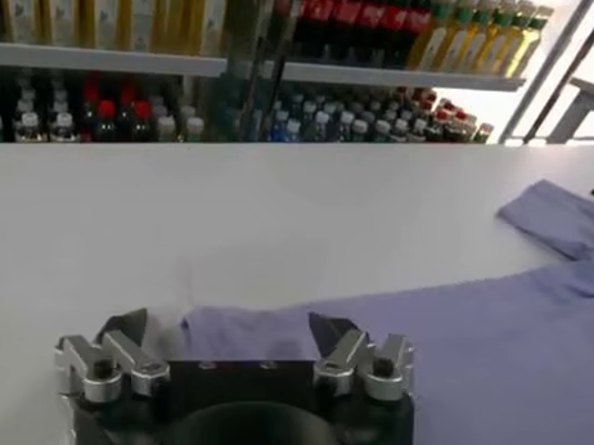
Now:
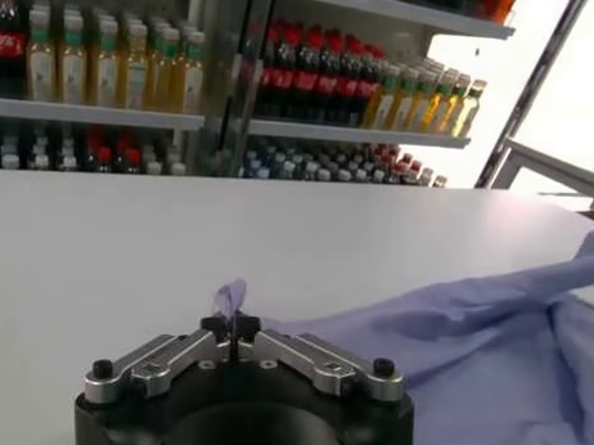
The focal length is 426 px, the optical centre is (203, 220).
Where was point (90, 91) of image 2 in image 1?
[86, 29]
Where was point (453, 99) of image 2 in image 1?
[511, 32]
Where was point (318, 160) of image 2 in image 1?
[350, 108]
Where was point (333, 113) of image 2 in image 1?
[376, 52]
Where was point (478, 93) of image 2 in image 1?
[542, 23]
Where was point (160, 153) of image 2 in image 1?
[171, 106]
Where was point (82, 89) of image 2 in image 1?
[75, 25]
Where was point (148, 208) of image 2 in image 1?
[204, 201]
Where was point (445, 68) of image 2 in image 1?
out of view
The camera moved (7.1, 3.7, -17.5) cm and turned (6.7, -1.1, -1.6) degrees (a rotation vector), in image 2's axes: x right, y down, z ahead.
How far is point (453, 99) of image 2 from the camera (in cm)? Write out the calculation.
Same point in image 1: (511, 32)
Lens distortion: small
Corrected for the turn = (511, 32) rotated by (-6.7, 1.1, 1.6) degrees = (515, 95)
Parallax in x = 515 - 453 = 62 px
Pixels from centre = 515 - 203 = 312 px
Depth = (focal length · move right - pixels from centre · move ahead) / parallax = (426 · 7.1 - 312 · (-17.5)) / 62 = (3024.6 - (-5460)) / 62 = 8484.6 / 62 = 136.8 cm
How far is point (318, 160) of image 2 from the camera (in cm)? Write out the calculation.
Same point in image 1: (350, 108)
Lens distortion: small
Corrected for the turn = (350, 108) rotated by (-6.7, 1.1, 1.6) degrees = (358, 163)
Parallax in x = 358 - 318 = 40 px
Pixels from centre = 358 - 203 = 155 px
Depth = (focal length · move right - pixels from centre · move ahead) / parallax = (426 · 7.1 - 155 · (-17.5)) / 40 = (3024.6 - (-2712.5)) / 40 = 5737.1 / 40 = 143.4 cm
